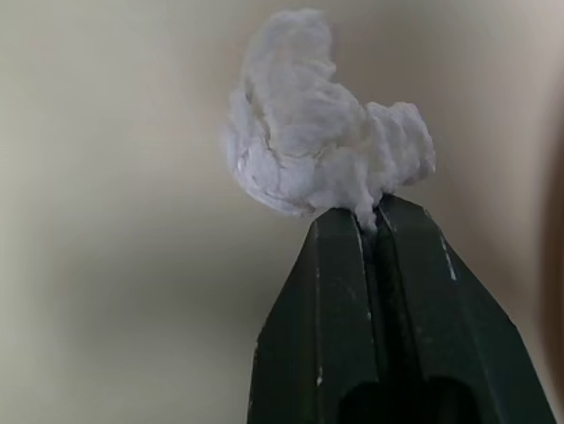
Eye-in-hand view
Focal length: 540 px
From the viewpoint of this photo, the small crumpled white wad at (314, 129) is 3.6 in away.
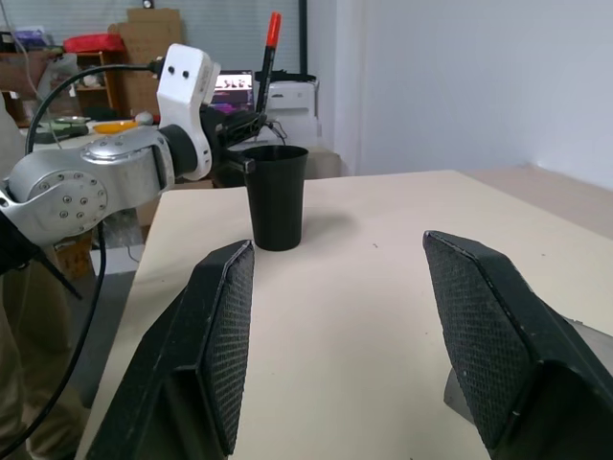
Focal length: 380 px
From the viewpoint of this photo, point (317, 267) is 16.6 in away.
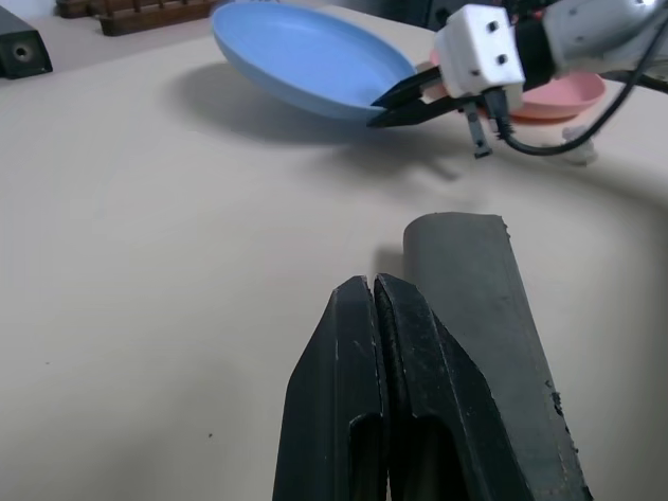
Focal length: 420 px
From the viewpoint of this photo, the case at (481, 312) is 7.0 in away.
